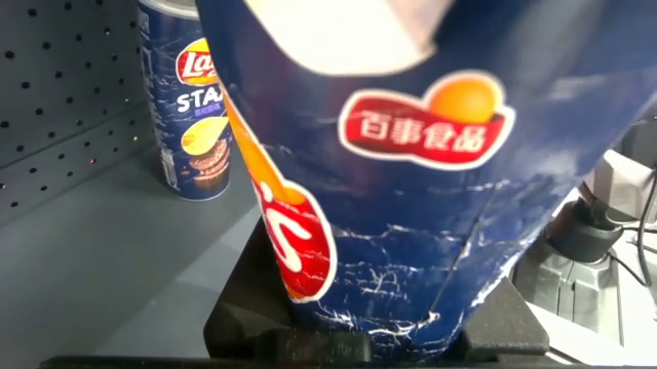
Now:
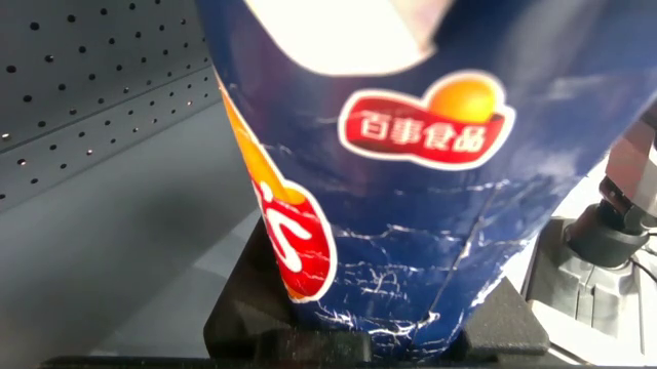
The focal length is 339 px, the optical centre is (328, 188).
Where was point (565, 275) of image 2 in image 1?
[545, 272]
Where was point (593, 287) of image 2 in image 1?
[574, 282]
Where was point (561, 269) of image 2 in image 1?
[541, 266]
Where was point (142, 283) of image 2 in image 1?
[124, 300]
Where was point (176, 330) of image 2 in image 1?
[159, 345]
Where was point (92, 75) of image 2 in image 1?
[70, 98]
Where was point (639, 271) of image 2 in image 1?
[616, 264]
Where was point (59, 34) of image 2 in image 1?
[34, 61]
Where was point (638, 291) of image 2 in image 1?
[616, 285]
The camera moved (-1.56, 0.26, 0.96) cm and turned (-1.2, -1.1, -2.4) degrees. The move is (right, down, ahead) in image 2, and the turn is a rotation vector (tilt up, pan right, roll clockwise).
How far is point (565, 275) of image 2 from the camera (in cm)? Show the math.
Same point in image 1: (545, 272)
Lens distortion: small
With the camera's turn undone = (545, 272) rotated by (1.2, 1.1, 2.4) degrees = (550, 275)
Parallax in x = 550 - 565 = -15 px
Pixels from centre = 550 - 328 = 222 px
Depth = (focal length * move right - pixels from centre * move ahead) / parallax = (339 * (-1.56) - 222 * 0.96) / (-15) = (-528.84 - 213.12) / (-15) = -741.96 / (-15) = 49.5 cm
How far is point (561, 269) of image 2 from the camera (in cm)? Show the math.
Same point in image 1: (541, 266)
Lens distortion: small
With the camera's turn undone = (541, 266) rotated by (1.2, 1.1, 2.4) degrees = (546, 269)
Parallax in x = 546 - 561 = -15 px
Pixels from centre = 546 - 328 = 218 px
Depth = (focal length * move right - pixels from centre * move ahead) / parallax = (339 * (-1.56) - 218 * 0.96) / (-15) = (-528.84 - 209.28) / (-15) = -738.12 / (-15) = 49.2 cm
